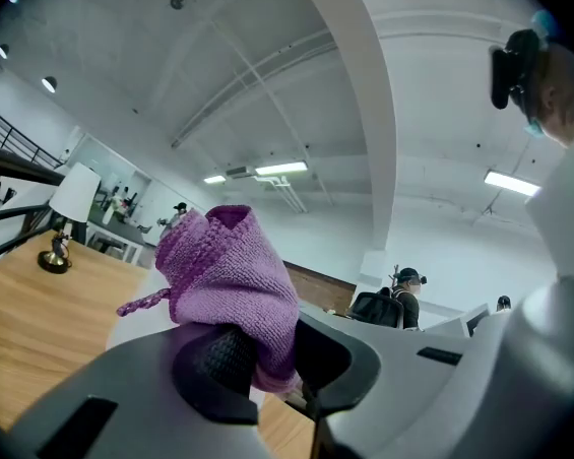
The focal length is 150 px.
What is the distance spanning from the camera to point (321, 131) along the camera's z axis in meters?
2.396

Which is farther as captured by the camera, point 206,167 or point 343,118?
point 206,167

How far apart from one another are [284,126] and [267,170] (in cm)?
92.4

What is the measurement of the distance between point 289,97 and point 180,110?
2996mm

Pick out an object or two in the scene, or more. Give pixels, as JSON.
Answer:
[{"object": "purple cloth", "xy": [228, 270]}]

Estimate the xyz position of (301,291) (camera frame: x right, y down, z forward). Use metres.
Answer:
(0.337, 1.417, 3.337)

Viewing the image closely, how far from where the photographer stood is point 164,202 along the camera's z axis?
4650 mm

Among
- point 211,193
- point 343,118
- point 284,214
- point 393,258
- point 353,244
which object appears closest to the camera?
point 343,118

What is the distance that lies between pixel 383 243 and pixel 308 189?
2211mm

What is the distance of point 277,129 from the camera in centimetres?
271.2

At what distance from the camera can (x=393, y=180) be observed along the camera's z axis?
47.15 inches

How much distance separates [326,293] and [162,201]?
20.150 ft

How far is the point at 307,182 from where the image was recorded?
3623mm

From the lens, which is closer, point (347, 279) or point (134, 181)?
point (347, 279)

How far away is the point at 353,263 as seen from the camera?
9.919 feet

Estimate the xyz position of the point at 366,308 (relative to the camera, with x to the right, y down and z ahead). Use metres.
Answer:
(0.503, 0.487, 0.852)

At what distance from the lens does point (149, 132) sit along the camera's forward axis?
351.6 cm

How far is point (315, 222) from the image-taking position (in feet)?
12.502
